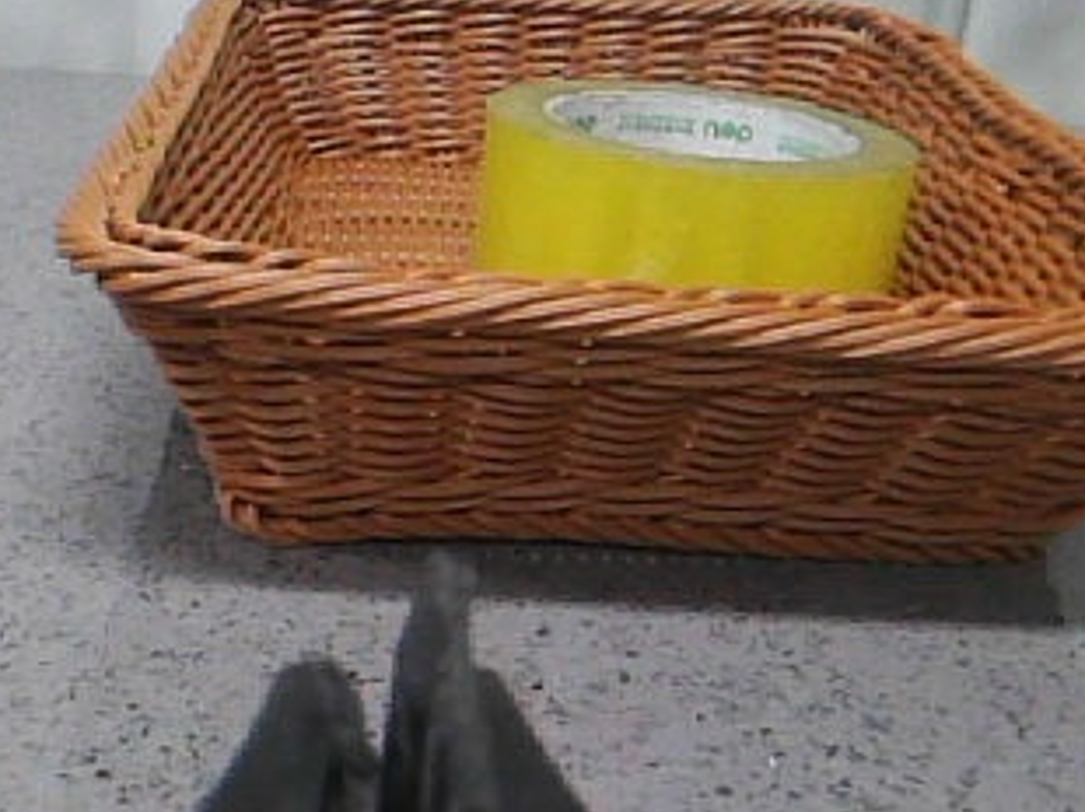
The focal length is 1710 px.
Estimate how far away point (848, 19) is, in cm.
60.0
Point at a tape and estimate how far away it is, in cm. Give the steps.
Location: (687, 187)
Edges: (485, 171), (907, 202)
Size in pixels = √((907 - 485)² + (202 - 171)²) = 423 px
True size ≈ 10.3 cm
Depth = focal length × true size / size in pixels = 1710 × 10.3 / 423 = 41.6 cm
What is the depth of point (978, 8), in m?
0.77
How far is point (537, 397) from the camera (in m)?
0.32
